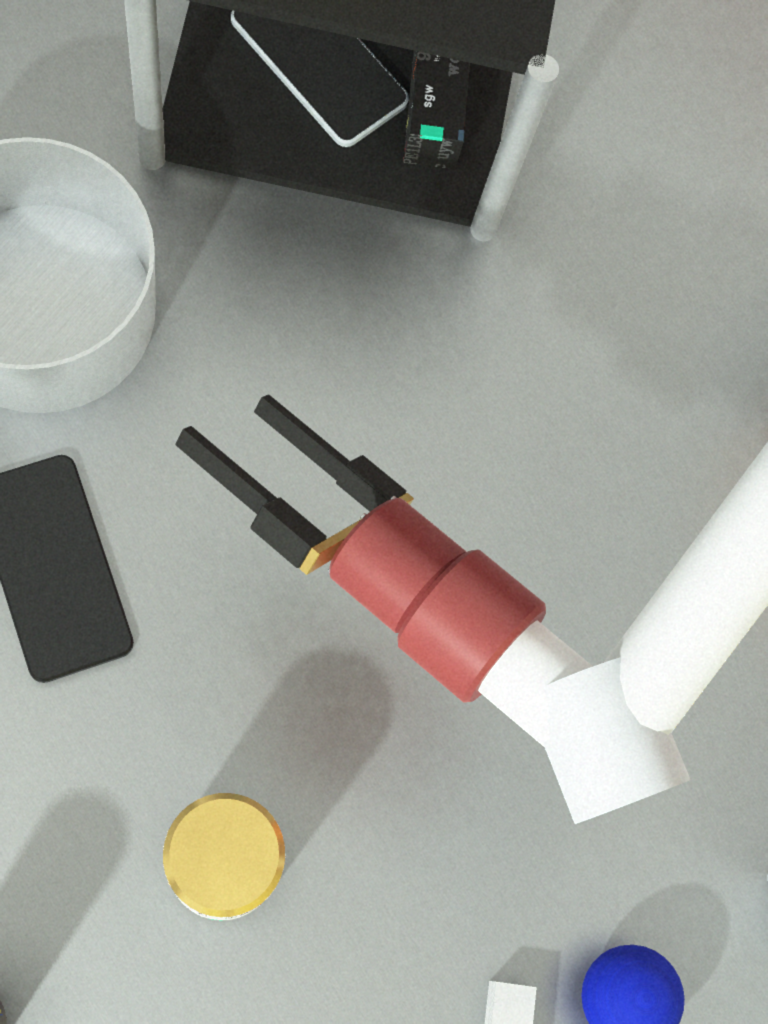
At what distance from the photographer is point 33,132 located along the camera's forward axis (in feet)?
3.856

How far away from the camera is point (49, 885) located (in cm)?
103.1

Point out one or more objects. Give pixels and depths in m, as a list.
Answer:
- phone (57, 572): 1.079 m
- ball (632, 988): 0.988 m

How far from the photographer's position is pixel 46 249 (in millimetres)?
1147

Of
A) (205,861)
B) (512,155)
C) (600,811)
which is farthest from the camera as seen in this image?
(512,155)

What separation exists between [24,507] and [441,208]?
38.4 cm

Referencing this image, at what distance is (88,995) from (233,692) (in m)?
0.219

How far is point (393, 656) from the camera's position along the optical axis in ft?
3.597

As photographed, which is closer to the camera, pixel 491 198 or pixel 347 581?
pixel 347 581

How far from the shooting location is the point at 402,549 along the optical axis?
856 millimetres

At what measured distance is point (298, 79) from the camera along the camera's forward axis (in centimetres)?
118.8

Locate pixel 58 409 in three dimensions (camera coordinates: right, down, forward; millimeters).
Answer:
(-233, -73, 1114)

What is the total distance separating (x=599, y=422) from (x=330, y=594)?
24.2 cm

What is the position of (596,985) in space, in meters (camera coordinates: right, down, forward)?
(0.137, 0.305, 1.002)

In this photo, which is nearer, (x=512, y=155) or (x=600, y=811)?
(x=600, y=811)

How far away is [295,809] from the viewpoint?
106.1 cm

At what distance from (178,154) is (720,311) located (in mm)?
429

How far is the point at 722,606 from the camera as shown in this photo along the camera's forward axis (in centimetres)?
81.5
